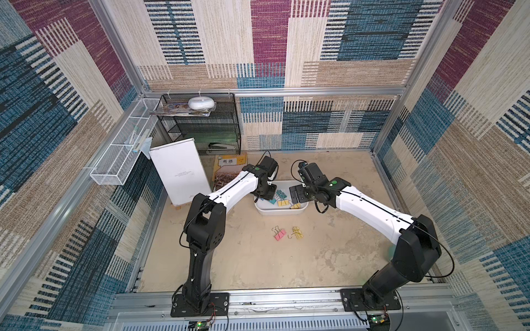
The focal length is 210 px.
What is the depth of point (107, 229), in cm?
74.3
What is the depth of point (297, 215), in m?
0.966
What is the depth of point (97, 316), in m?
0.688
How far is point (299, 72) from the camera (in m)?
0.906
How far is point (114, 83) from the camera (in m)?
0.788
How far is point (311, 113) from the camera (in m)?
1.082
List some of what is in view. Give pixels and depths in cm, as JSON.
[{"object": "black mesh shelf rack", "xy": [217, 133], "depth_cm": 111.5}, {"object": "white round device", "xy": [201, 103], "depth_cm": 88.1}, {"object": "magazine on shelf", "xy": [183, 109], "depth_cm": 91.7}, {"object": "black stapler", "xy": [214, 145], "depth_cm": 112.4}]
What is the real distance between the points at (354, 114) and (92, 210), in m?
1.179
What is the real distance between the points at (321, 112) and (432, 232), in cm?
76.1
